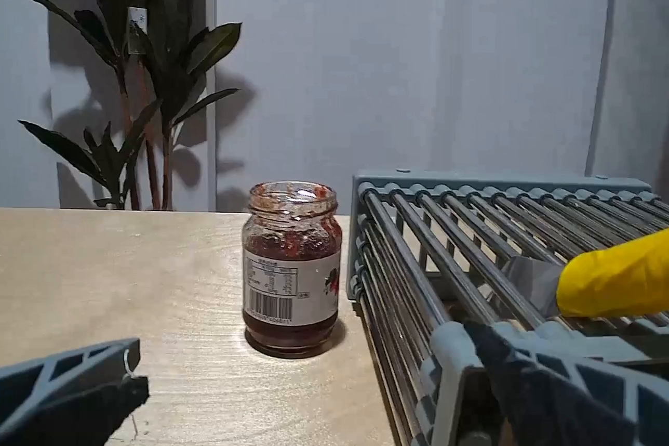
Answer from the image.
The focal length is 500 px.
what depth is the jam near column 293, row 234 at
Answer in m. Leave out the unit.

0.276

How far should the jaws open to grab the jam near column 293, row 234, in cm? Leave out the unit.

5.5

